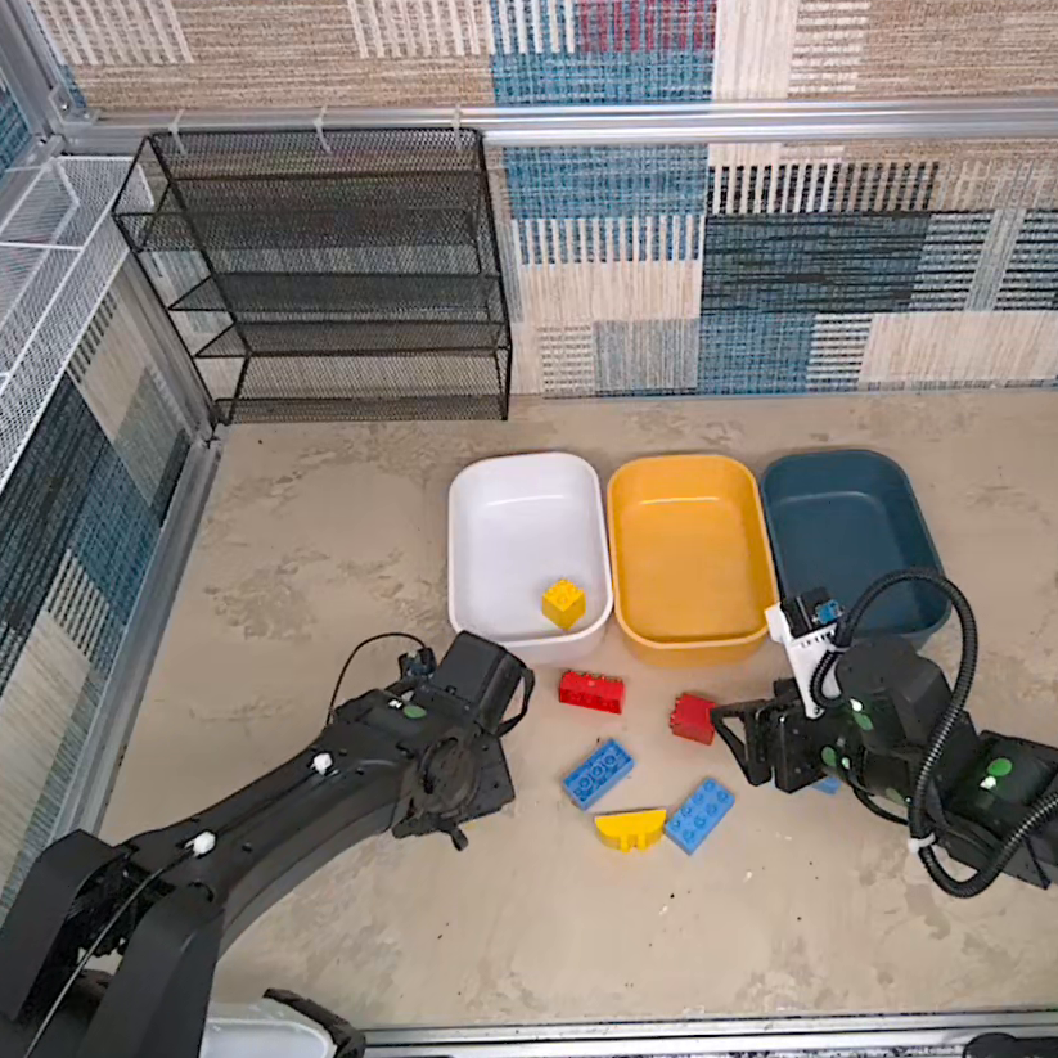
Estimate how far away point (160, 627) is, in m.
1.047
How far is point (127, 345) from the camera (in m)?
1.112
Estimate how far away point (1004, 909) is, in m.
0.846
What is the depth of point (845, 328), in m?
1.202
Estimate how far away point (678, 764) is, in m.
0.931
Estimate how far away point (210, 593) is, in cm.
106.8
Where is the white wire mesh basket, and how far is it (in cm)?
(67, 235), 91.2 cm
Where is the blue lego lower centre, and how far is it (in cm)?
(706, 807), 88.7 cm
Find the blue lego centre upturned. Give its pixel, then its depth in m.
(602, 770), 0.908 m
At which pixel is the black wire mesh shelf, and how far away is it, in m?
(307, 274), 1.122 m
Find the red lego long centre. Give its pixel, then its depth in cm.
(575, 688), 96.2 cm
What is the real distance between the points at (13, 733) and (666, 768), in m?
0.598
